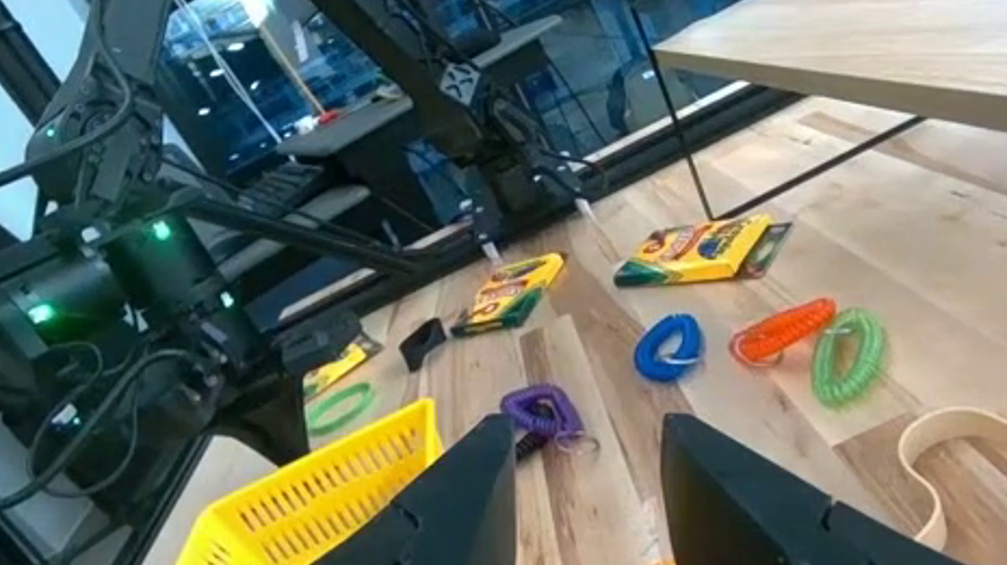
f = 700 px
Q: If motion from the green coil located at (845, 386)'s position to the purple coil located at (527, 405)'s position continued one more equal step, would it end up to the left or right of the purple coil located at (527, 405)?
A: Left
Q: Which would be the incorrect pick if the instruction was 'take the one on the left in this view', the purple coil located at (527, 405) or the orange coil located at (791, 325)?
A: The orange coil
